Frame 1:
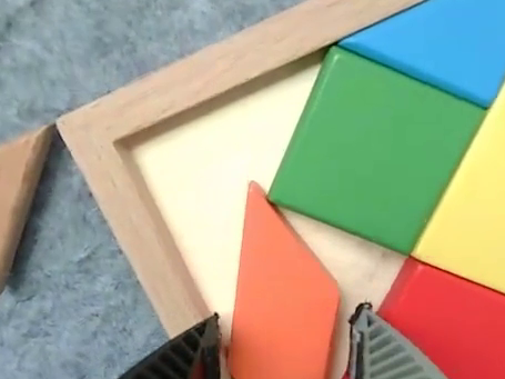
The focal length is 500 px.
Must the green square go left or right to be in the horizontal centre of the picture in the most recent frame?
left
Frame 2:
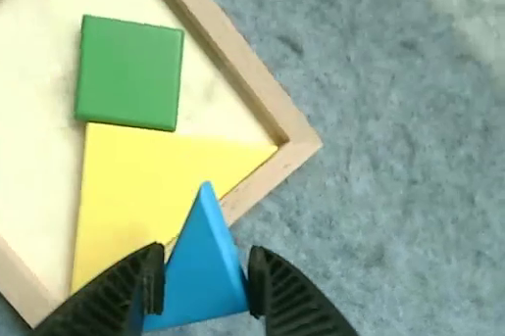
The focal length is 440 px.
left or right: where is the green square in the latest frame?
left
